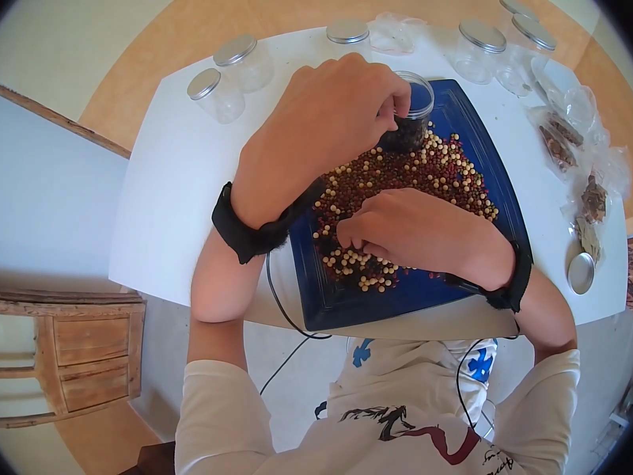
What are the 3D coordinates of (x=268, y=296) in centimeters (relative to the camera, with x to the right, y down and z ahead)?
(-6.5, 8.0, 31.7)

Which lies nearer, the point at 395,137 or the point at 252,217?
the point at 252,217

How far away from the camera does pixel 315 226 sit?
305 mm

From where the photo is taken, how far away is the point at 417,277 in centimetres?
27.0

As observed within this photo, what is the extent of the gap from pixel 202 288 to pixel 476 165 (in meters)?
0.376

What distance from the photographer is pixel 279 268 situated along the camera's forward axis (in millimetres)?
331

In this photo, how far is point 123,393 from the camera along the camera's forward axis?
1034 mm

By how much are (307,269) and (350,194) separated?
10.9 cm

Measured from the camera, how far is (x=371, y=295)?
0.278 meters

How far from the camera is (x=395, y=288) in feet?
0.896

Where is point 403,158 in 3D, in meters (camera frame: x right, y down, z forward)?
(0.115, -0.104, 0.295)

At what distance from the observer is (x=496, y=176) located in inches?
9.96

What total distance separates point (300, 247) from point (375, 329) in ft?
0.451

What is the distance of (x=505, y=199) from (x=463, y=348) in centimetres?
28.5

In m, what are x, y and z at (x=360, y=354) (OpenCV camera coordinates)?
(0.087, 0.227, 0.429)

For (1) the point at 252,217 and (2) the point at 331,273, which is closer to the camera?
(1) the point at 252,217

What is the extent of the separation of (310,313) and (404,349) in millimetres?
241

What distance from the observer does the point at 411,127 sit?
0.883ft

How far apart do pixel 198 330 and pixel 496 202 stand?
16.05 inches

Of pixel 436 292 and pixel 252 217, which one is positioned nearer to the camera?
pixel 252 217

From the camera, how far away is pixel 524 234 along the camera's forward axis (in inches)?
9.14
